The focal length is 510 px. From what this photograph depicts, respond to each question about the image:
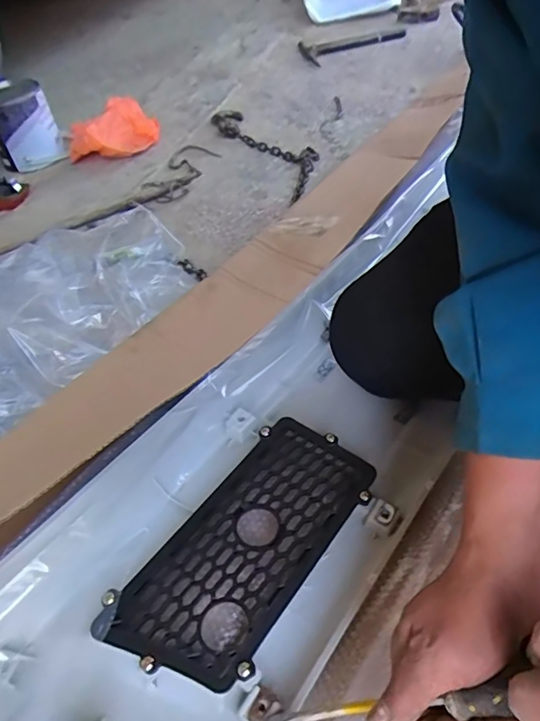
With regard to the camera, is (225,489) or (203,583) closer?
(203,583)

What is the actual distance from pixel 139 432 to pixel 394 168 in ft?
1.82

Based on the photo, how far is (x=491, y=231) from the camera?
13.01 inches

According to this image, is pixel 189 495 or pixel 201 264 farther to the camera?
pixel 201 264

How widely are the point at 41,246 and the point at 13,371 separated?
8.19 inches

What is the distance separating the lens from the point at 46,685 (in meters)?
0.42

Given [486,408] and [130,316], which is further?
[130,316]

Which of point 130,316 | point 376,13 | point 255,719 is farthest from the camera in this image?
point 376,13

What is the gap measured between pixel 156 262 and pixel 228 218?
210mm

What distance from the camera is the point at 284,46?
1524 millimetres

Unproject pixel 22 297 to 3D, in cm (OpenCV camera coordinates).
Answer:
(-37.1, -9.4, 77.1)

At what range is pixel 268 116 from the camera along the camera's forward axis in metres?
1.21

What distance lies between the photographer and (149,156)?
1125 mm

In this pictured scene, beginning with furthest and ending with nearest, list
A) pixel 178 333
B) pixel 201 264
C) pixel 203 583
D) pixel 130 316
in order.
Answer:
pixel 201 264 → pixel 130 316 → pixel 178 333 → pixel 203 583

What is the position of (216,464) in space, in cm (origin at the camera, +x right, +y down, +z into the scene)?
(-5.8, 11.4, 56.4)

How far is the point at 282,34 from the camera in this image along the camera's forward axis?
5.148 ft

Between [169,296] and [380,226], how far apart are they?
35.4 centimetres

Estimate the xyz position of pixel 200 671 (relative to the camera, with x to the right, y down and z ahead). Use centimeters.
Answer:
(-5.4, 24.1, 39.9)

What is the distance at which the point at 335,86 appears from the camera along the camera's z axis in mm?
1300

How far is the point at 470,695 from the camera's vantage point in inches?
11.77

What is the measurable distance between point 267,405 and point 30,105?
3.085 feet

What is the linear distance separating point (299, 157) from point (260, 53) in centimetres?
58.2

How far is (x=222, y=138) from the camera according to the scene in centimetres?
116.9
